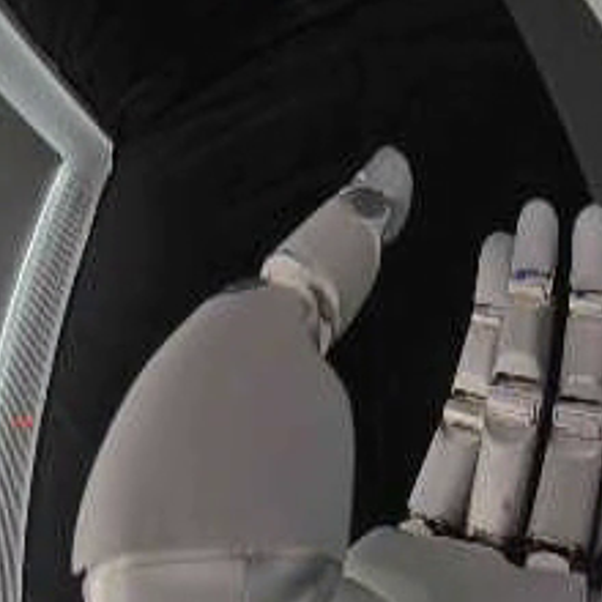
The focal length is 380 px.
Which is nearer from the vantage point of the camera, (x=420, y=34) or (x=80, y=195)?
(x=420, y=34)

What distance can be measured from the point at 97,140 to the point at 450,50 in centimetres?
155.7

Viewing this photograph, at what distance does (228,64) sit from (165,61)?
0.906 feet

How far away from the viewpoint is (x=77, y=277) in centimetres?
145.6

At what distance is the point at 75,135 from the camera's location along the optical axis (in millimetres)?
1551

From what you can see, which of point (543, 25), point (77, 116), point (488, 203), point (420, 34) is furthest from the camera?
point (77, 116)

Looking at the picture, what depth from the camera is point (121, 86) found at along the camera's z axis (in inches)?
59.29

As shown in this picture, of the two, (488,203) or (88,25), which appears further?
(88,25)

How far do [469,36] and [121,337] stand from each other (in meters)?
1.207

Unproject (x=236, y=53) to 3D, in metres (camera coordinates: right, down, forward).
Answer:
(-0.282, -0.772, 1.355)

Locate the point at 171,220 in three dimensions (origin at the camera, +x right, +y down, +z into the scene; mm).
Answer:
(-421, -205, 1167)

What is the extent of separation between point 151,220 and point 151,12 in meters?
0.638

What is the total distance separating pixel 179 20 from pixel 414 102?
982mm

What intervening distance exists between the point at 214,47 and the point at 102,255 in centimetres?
77.0

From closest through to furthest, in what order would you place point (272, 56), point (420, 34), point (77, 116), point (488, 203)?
point (488, 203) < point (420, 34) < point (272, 56) < point (77, 116)

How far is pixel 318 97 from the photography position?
3.257 ft

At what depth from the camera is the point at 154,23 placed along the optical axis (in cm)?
125.5

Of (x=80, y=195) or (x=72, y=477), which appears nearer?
(x=72, y=477)

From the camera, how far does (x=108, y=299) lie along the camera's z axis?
123.8 centimetres

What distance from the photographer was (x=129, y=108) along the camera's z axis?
5.298 ft

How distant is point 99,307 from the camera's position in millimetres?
1257

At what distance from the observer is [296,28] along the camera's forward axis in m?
1.188

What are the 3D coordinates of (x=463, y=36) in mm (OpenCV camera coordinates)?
(393, -559, 803)
